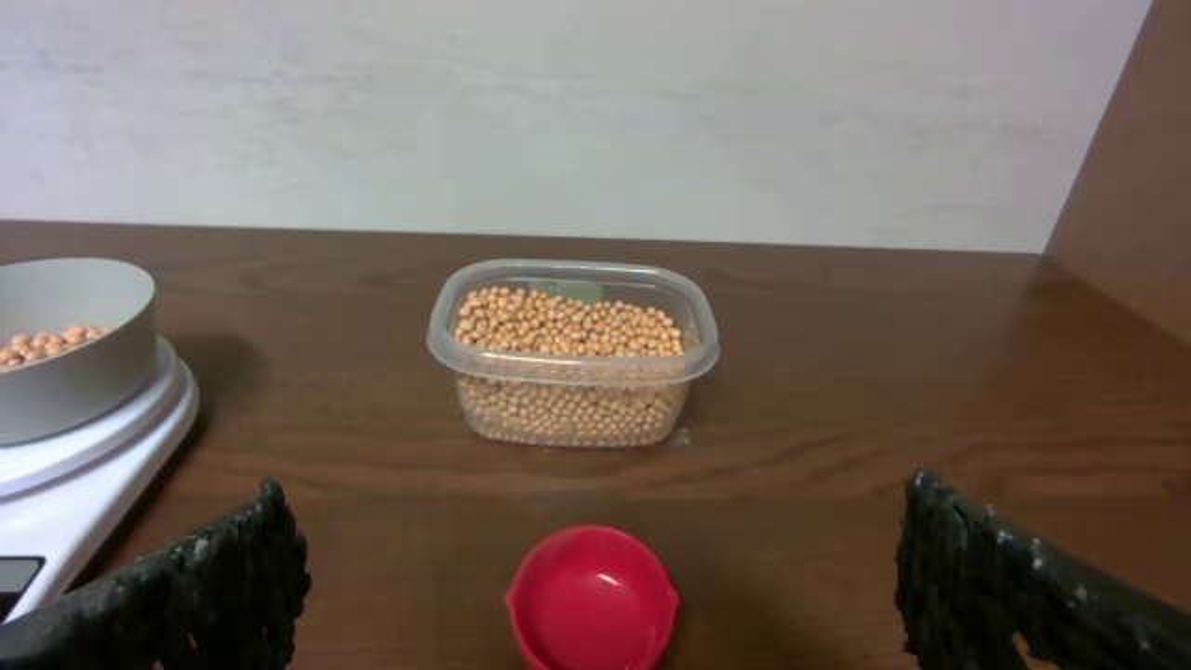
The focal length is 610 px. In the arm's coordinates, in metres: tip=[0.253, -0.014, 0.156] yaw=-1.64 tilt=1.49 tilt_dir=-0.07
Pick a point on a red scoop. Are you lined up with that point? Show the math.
Red scoop: at (592, 598)
Spot straight below the gripper: below the picture
Gap right in the picture ≈ 0.006 m
Gap up in the picture ≈ 0.100 m
Picture right, in the arm's axes = (cos(yaw), sin(yaw)) = (cos(-1.64), sin(-1.64)) = (-0.069, -0.998)
Picture up, in the arm's axes = (-sin(yaw), cos(yaw)) = (0.998, -0.069)
Move = gap right × picture right + gap up × picture up = 0.006 × (-0.069, -0.998) + 0.100 × (0.998, -0.069) = (0.099, -0.013) m
New position = tip + move = (0.253, -0.014) + (0.099, -0.013) = (0.352, -0.027) m
Distance to move = √(0.099² + (-0.013)²) = 0.100 m
Lined up (within 0.02 m)? 0.100 ≥ 0.02, so no
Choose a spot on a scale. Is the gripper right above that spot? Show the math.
Scale: at (77, 475)
Spot straight below the gripper: below the picture
Gap right in the picture ≈ -0.242 m
Gap up in the picture ≈ 0.148 m
Picture right, in the arm's axes = (cos(yaw), sin(yaw)) = (cos(-1.64), sin(-1.64)) = (-0.069, -0.998)
Picture up, in the arm's axes = (-sin(yaw), cos(yaw)) = (0.998, -0.069)
Move = gap right × picture right + gap up × picture up = -0.242 × (-0.069, -0.998) + 0.148 × (0.998, -0.069) = (0.164, 0.231) m
New position = tip + move = (0.253, -0.014) + (0.164, 0.231) = (0.417, 0.217) m
Distance to move = √(0.164² + 0.231²) = 0.283 m
Lined up (within 0.02 m)? 0.283 ≥ 0.02, so no
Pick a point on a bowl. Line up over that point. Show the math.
Bowl: at (60, 291)
Spot straight below the gripper: below the picture
Gap right in the picture ≈ -0.296 m
Gap up in the picture ≈ 0.235 m
Picture right, in the arm's axes = (cos(yaw), sin(yaw)) = (cos(-1.64), sin(-1.64)) = (-0.069, -0.998)
Picture up, in the arm's axes = (-sin(yaw), cos(yaw)) = (0.998, -0.069)
Move = gap right × picture right + gap up × picture up = -0.296 × (-0.069, -0.998) + 0.235 × (0.998, -0.069) = (0.255, 0.279) m
New position = tip + move = (0.253, -0.014) + (0.255, 0.279) = (0.508, 0.265) m
Distance to move = √(0.255² + 0.279²) = 0.378 m
Lined up to begin with (within 0.02 m)? 0.378 ≥ 0.02, so no
